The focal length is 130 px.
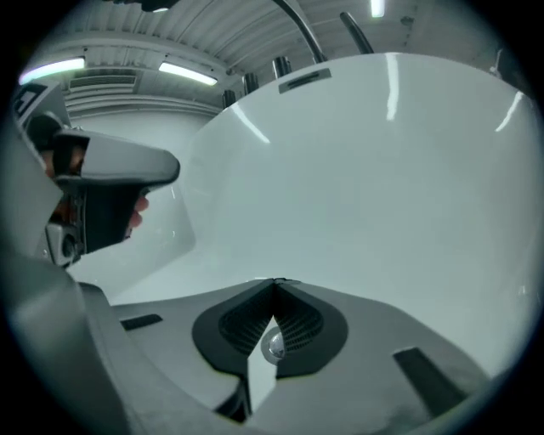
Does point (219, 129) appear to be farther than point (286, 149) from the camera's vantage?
Yes

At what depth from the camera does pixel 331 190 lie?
0.21 meters

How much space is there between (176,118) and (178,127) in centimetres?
26.1

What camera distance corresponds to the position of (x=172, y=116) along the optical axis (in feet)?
7.19

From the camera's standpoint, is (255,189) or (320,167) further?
(255,189)

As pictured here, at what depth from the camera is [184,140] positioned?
8.359 feet

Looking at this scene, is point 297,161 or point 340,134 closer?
point 340,134

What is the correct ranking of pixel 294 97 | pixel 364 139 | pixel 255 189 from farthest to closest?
pixel 255 189 → pixel 294 97 → pixel 364 139

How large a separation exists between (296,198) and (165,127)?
3.66m

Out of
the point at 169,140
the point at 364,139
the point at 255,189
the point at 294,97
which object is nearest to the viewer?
the point at 364,139

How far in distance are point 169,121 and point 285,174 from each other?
12.264 feet

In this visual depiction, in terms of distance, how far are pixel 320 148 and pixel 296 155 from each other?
4.5 cm

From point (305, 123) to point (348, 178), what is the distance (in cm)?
12.3

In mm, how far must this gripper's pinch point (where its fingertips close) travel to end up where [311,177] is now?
181

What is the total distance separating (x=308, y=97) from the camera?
0.587 ft

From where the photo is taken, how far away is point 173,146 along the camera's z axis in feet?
7.79

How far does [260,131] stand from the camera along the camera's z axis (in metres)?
0.25

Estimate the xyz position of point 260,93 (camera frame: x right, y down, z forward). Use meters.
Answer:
(-0.024, -0.263, 0.222)

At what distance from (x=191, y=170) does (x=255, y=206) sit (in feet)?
1.08

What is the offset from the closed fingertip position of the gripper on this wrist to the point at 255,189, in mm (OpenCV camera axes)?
(-31, -109, 190)

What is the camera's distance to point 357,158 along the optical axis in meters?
0.17

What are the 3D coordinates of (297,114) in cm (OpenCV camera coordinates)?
(4.9, -18.2, 19.9)

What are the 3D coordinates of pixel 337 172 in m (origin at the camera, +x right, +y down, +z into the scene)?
(0.110, -0.067, 0.194)

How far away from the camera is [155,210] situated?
0.47 m

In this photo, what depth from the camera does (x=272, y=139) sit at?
24.0cm

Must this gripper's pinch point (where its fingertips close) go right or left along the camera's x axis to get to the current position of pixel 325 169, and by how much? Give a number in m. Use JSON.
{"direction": "right", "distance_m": 0.100}
